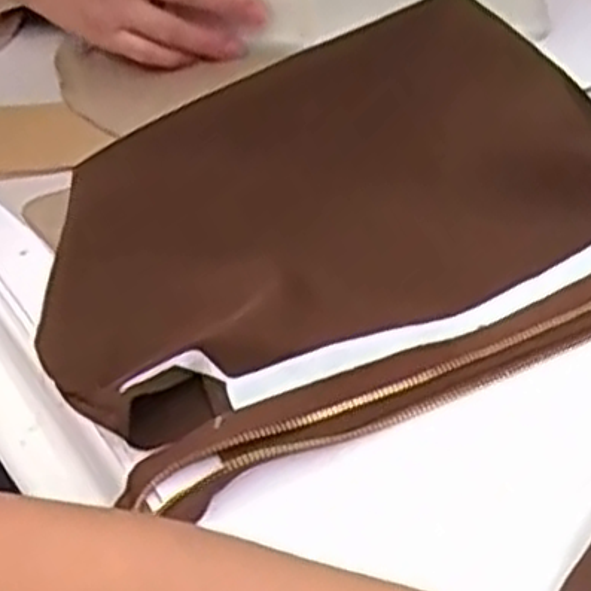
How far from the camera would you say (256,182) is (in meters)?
0.520

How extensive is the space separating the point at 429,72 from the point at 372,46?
34mm

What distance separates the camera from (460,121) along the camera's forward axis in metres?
0.530

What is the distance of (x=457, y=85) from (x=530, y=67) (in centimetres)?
4.1

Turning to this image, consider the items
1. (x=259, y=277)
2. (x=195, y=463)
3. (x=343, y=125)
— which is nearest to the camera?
(x=195, y=463)

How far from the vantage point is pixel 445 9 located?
22.20 inches

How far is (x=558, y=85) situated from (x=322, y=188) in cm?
13.8

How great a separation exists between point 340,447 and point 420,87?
210 millimetres

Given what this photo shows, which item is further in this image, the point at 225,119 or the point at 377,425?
the point at 225,119

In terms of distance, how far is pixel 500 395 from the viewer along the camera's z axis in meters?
0.457

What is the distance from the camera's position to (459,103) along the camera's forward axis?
53.4cm

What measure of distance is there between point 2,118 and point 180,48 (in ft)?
0.389

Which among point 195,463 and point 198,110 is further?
point 198,110

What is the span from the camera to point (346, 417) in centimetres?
44.0

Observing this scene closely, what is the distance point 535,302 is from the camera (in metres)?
0.482

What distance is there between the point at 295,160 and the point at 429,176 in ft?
0.227

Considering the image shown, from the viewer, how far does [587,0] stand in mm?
694

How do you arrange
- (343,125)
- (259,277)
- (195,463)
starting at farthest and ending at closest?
1. (343,125)
2. (259,277)
3. (195,463)

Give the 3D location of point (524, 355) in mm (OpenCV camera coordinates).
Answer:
(107, 28, 463)

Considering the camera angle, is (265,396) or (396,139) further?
(396,139)

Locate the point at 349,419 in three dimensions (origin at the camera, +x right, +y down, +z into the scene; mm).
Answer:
(24, 54, 440)

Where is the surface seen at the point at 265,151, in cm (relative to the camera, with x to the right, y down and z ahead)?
(-1.5, -7.4, 52.5)

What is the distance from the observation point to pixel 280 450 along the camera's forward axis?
430 mm
